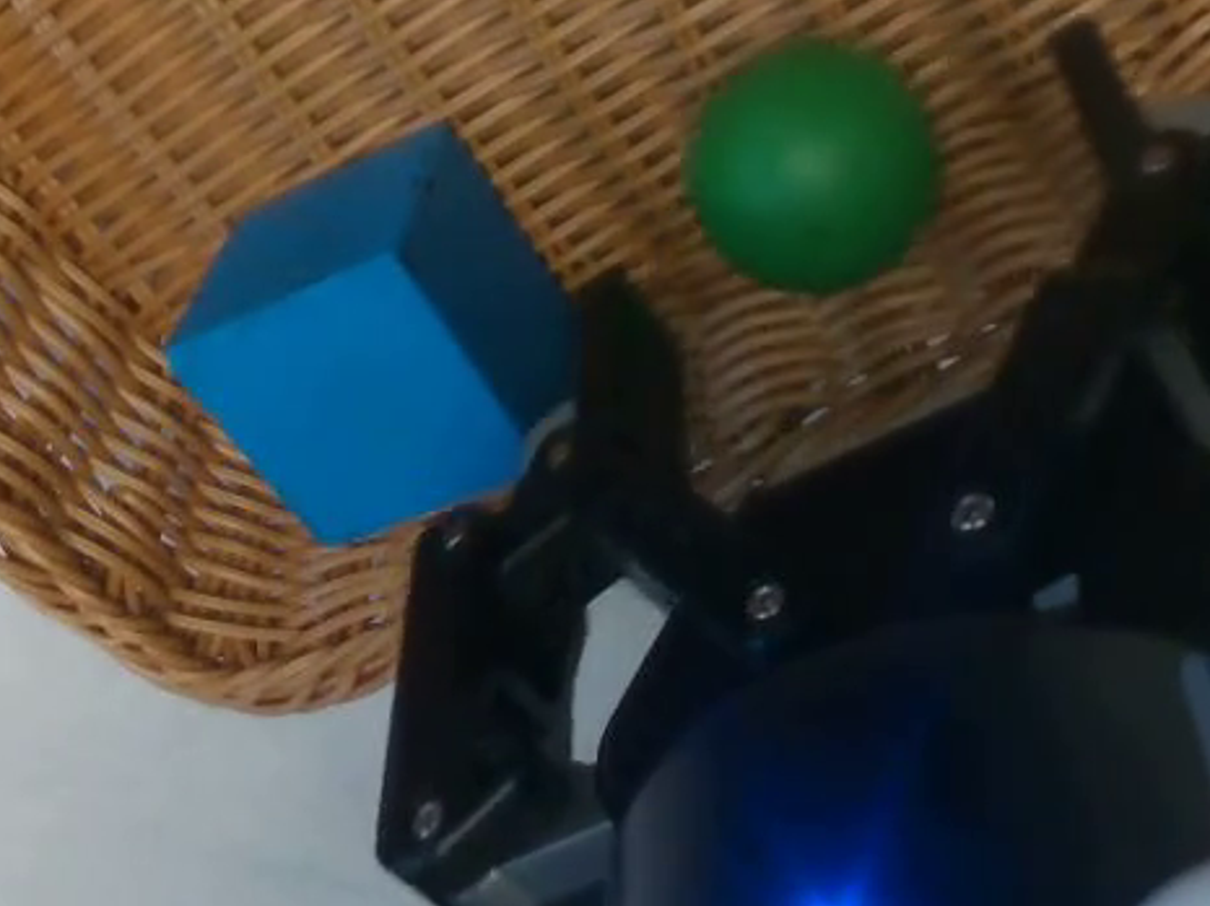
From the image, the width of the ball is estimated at 4.4 centimeters.
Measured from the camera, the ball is 26.5 centimeters away.
